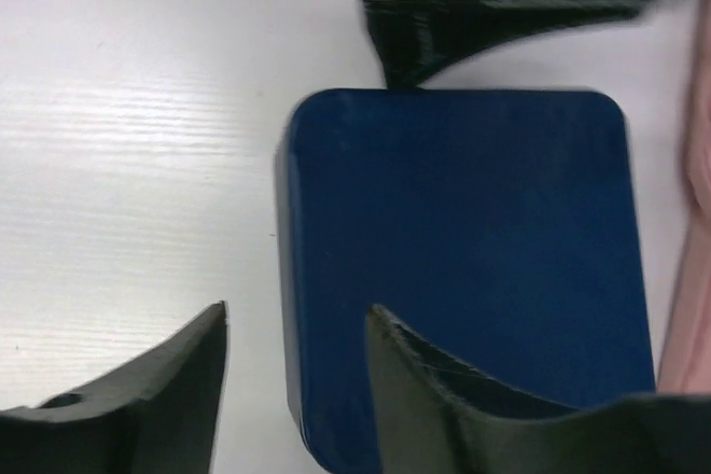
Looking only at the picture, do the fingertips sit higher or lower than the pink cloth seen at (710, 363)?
Higher
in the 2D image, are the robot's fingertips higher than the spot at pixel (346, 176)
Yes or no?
No
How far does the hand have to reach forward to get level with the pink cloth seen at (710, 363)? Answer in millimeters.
57
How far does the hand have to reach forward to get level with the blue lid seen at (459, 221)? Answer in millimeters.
76
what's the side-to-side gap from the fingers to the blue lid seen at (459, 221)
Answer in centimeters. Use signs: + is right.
7.9
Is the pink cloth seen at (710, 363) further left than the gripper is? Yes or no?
No
